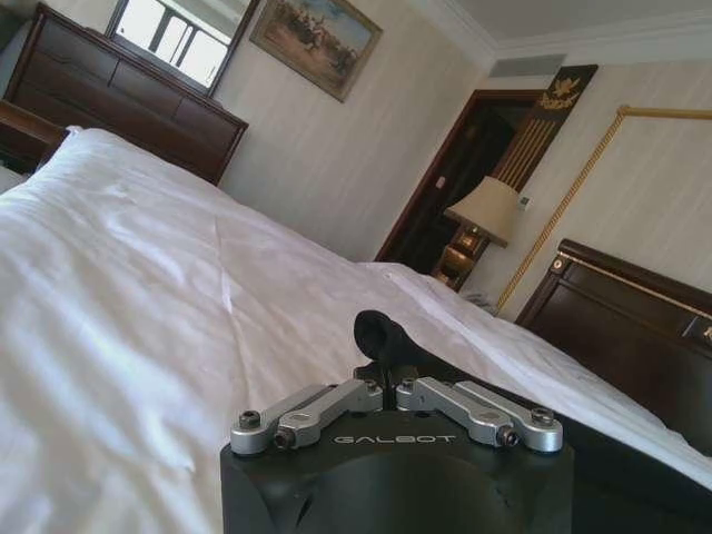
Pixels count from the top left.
[INFO] the spot at pixel column 349, row 318 z-depth (feet): 2.8
[INFO] closer to camera (the spot at pixel column 518, row 320 vs the spot at pixel column 139, row 215): spot at pixel column 139, row 215
[INFO] the spot at pixel column 409, row 250 z-depth (feet): 12.8
